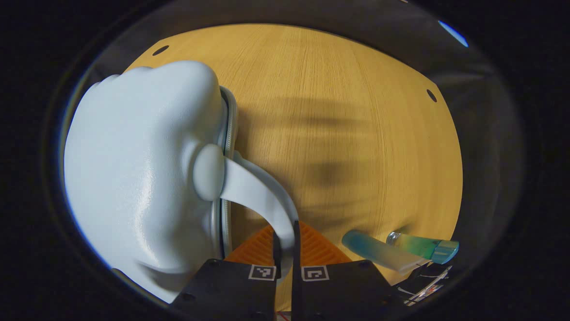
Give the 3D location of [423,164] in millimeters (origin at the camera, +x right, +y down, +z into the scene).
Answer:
(288, 10, 228)

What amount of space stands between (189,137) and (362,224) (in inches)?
9.25

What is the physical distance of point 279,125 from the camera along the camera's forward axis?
19.9 cm

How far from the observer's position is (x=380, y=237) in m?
0.188

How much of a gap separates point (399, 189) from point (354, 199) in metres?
0.098

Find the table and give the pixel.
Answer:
(339,120)

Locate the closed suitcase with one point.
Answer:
(140, 173)

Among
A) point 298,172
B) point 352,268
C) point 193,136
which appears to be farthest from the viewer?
point 298,172

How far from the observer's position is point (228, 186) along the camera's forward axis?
9.7cm

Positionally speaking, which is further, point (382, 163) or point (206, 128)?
point (382, 163)

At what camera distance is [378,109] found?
0.771 feet

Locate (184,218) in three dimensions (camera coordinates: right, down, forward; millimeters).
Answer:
(-59, 38, 70)

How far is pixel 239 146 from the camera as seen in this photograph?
186mm

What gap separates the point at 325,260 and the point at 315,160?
0.470 feet

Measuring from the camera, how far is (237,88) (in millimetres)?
201

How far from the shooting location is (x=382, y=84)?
0.257m

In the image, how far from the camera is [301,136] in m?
0.201

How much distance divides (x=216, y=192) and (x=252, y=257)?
51 mm

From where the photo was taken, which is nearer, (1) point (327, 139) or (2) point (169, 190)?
(2) point (169, 190)

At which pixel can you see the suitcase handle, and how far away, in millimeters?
(264, 193), 103 millimeters
